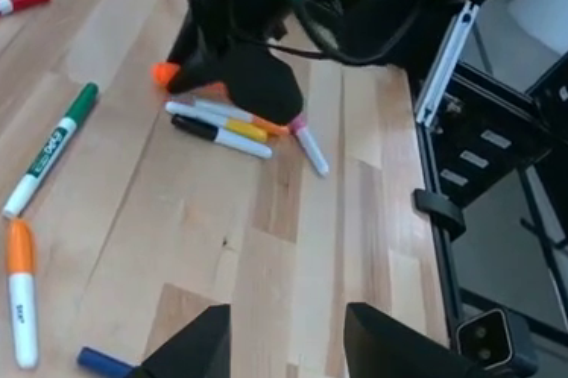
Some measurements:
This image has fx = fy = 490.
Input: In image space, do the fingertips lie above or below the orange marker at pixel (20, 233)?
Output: below
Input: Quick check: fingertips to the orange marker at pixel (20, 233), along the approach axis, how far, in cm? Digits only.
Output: 16.7
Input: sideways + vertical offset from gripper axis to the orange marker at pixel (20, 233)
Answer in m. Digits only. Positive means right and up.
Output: -0.140, -0.035
